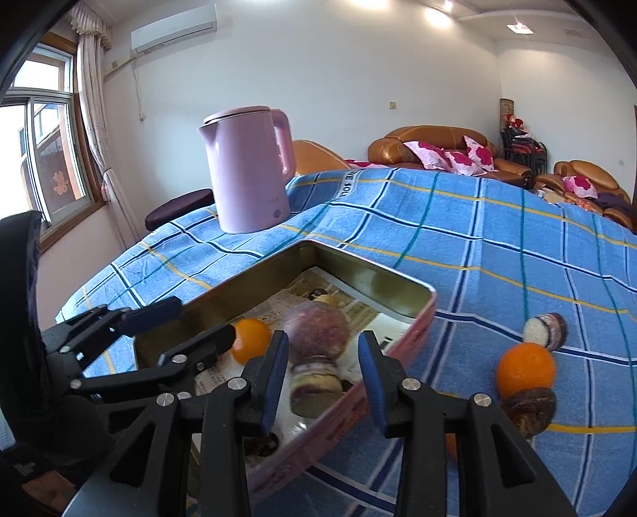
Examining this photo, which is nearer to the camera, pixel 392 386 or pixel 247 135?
pixel 392 386

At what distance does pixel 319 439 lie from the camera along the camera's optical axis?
0.104 metres

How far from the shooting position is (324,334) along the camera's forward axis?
0.152 m

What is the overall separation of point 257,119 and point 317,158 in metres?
0.868

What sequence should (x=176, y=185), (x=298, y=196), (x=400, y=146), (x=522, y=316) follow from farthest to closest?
1. (x=400, y=146)
2. (x=176, y=185)
3. (x=298, y=196)
4. (x=522, y=316)

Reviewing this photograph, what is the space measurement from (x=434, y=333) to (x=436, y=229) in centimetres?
18.8

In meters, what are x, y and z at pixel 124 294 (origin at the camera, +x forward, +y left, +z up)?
(0.279, 0.297, -0.031)

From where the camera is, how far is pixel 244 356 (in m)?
0.162

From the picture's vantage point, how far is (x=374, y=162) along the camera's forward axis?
89.05 inches

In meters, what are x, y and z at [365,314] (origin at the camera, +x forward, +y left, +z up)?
(0.212, -0.039, -0.036)

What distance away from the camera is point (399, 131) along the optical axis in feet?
7.260

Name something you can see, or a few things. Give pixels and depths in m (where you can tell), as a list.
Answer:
- cut half fruit [315,384]: 0.128 m
- round purple fruit [317,330]: 0.152 m
- pink kettle [249,171]: 0.358 m
- orange [251,345]: 0.163 m
- dark fruit [530,412]
- metal tin [370,267]: 0.201 m

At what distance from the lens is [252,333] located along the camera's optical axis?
168mm

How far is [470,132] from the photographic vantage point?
2351 mm

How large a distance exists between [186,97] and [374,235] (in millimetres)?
2256

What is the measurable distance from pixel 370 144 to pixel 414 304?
8.480ft

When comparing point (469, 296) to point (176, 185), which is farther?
point (176, 185)

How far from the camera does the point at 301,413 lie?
0.420 feet
